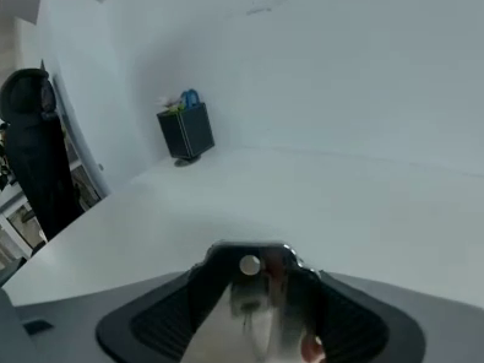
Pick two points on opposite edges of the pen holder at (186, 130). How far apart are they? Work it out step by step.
Real size ≈ 11.4 cm
Opposite edges: (165, 140), (209, 126)
Apparent size = √((209 − 165)² + (140 − 126)²) = 46 px
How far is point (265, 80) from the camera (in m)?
0.33
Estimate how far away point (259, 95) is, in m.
0.35
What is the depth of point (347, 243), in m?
0.20
